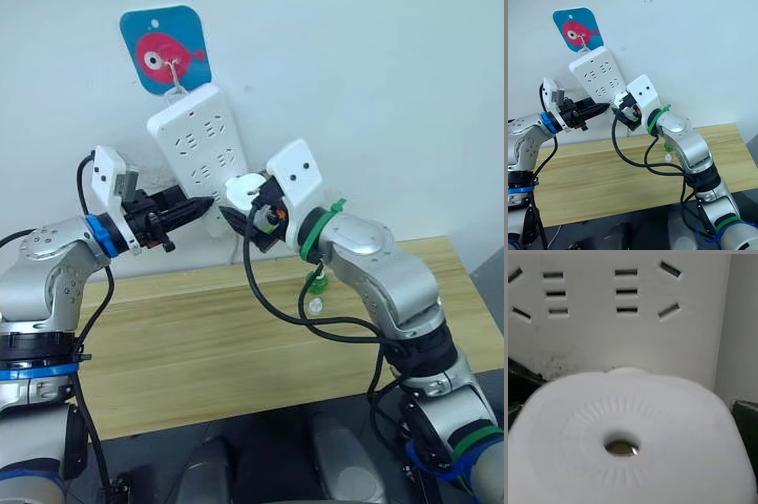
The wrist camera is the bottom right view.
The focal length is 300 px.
Q1. In three-dimensional space, how far apart are the spot at pixel (571, 349) and the mosquito repellent heater seen at (623, 458) in mm? No need to be exact.
A1. 50 mm

Q2. Please tell me the depth of the spot at pixel (567, 360) as seen from the camera. In mm, please. No need to be exact.
A2. 107 mm

Q3. Which is farther out, the spot at pixel (584, 401) or the spot at pixel (571, 349)?
A3. The spot at pixel (571, 349)

Q4. In this picture, how far from the camera is the mosquito repellent heater seen at (623, 458) in mm? No need to be exact.
A4. 69 mm

Q5. What's the range from the camera to the spot at pixel (655, 434) in mm? No need to be exact.
A5. 74 mm

